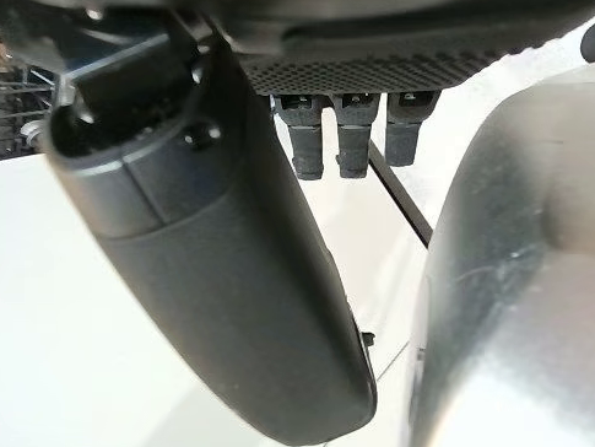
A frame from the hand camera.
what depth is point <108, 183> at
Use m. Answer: Roughly 0.053 meters.
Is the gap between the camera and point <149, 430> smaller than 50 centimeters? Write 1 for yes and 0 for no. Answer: 1
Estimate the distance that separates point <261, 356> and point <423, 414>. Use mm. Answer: Roughly 32 millimeters.
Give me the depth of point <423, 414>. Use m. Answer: Roughly 0.062 meters.
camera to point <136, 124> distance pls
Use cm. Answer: Roughly 5.4 centimeters.
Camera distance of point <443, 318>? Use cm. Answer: Roughly 7.3 centimeters.
